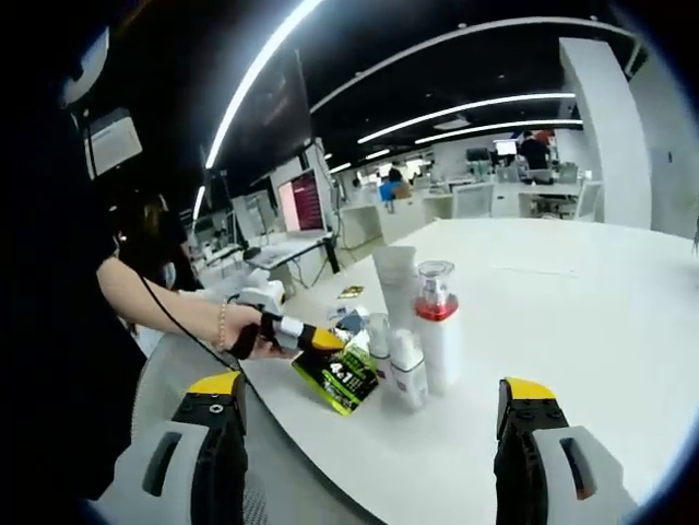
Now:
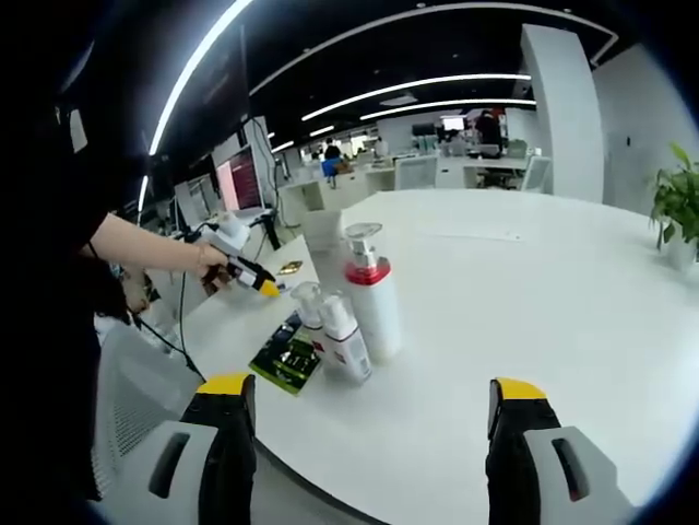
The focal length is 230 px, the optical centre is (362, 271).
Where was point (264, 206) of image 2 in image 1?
[326, 229]
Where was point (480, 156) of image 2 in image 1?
[533, 182]
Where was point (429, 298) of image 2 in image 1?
[487, 332]
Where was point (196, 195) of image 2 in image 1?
[252, 209]
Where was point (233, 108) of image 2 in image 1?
[294, 131]
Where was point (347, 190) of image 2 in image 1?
[405, 216]
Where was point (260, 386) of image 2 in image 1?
[315, 405]
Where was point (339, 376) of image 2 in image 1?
[396, 403]
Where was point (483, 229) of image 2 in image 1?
[539, 262]
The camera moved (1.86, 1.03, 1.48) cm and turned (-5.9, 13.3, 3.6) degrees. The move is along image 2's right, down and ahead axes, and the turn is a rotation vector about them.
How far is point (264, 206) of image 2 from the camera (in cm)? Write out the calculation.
Same point in image 1: (326, 229)
Lens distortion: too large to triangulate
Depth by eye ~ 69.4 cm
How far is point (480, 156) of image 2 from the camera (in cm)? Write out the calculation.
Same point in image 1: (533, 182)
Lens distortion: too large to triangulate
Depth by eye ~ 247.5 cm
